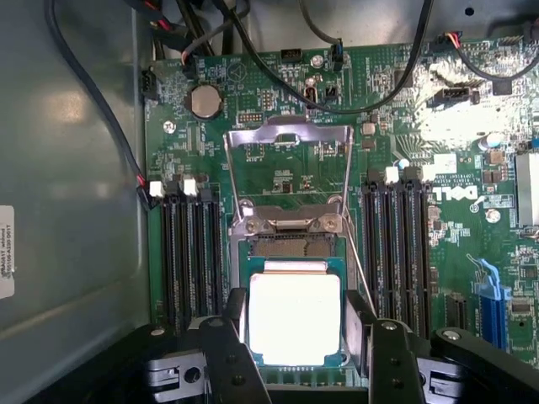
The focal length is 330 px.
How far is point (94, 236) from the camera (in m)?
0.159
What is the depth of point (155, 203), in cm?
20.2
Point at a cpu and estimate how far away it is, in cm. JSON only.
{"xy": [295, 323], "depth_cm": 14.2}
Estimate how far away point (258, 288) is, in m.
0.144
